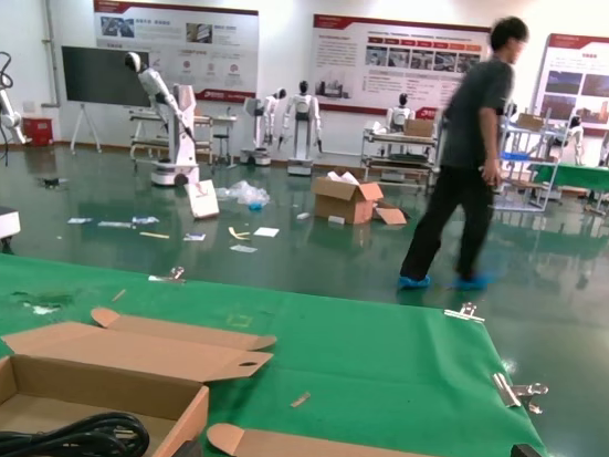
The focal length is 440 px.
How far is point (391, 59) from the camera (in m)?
5.94
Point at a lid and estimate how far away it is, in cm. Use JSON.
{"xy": [105, 318], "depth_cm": 70.4}
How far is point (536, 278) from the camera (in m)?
3.47
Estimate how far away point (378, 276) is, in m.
3.27
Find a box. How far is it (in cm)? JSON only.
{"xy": [145, 367], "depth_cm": 51.1}
